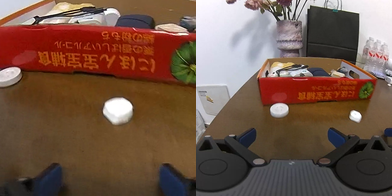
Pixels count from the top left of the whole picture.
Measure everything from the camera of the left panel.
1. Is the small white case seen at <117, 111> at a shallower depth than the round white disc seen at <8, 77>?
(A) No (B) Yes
(B) Yes
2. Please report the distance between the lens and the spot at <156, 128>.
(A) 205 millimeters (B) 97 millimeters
(A) 205 millimeters
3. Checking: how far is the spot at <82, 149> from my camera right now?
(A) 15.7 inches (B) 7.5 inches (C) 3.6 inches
(B) 7.5 inches
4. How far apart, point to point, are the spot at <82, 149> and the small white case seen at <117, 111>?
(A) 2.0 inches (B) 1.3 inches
(A) 2.0 inches
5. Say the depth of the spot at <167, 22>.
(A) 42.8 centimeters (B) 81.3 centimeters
(A) 42.8 centimeters
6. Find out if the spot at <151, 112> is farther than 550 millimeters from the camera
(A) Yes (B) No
(B) No
